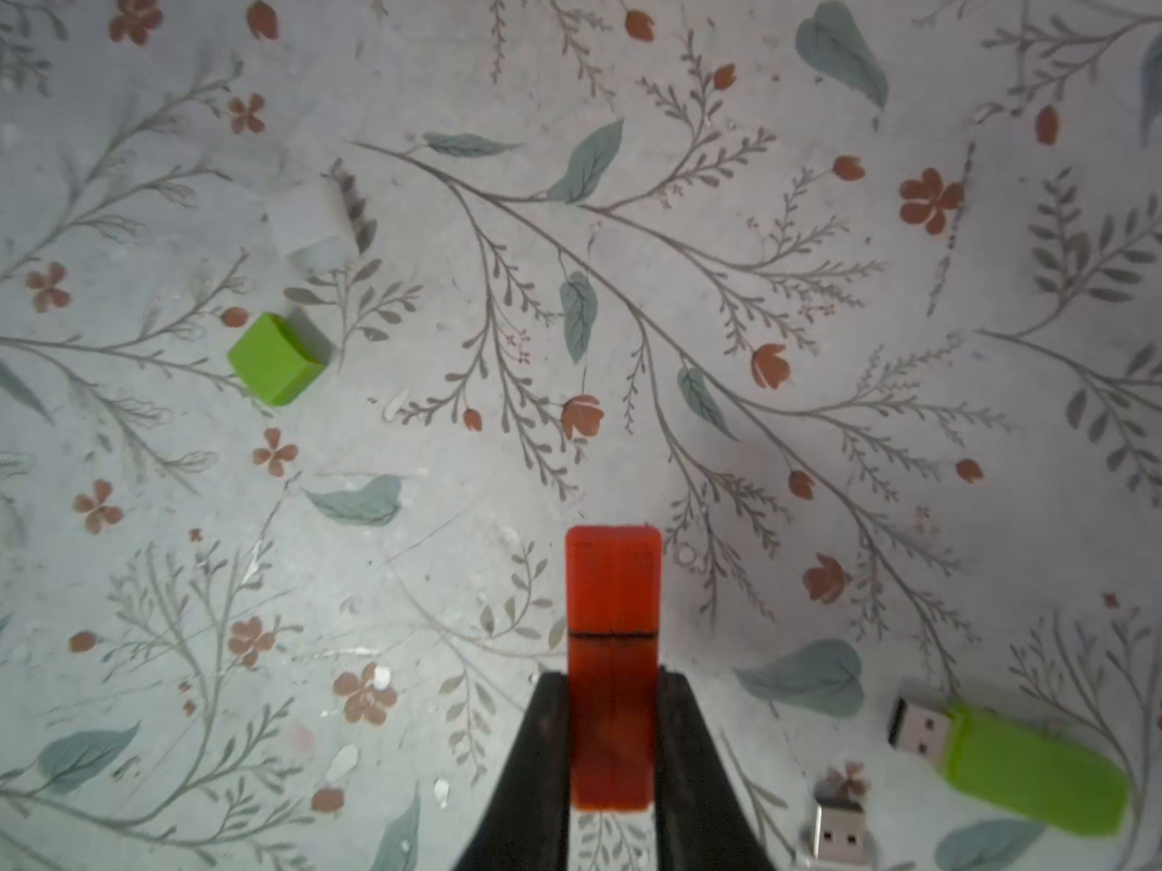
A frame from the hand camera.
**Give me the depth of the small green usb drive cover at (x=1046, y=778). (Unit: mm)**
122 mm

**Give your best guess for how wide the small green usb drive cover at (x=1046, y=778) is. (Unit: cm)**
1.9 cm

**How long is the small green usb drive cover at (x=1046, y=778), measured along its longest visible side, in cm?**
4.6 cm

